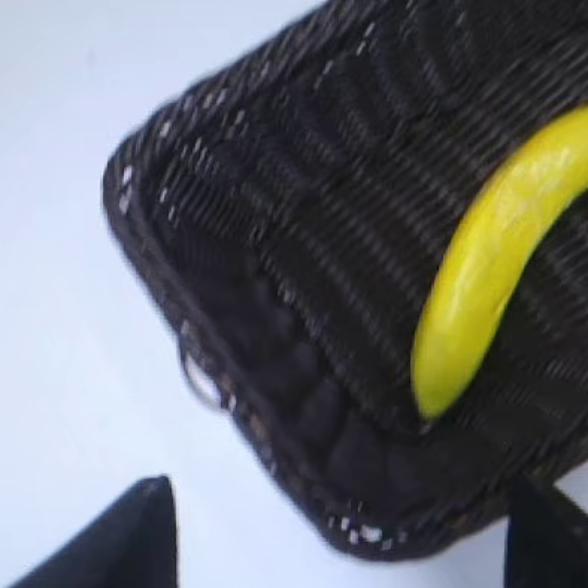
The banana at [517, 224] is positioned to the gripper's right.
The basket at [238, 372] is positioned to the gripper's left.
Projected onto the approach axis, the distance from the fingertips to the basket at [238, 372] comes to 15.7cm.
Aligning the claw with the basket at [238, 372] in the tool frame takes 3.7cm to the left and 3.8cm down.
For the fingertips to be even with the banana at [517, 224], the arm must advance 19.7cm.
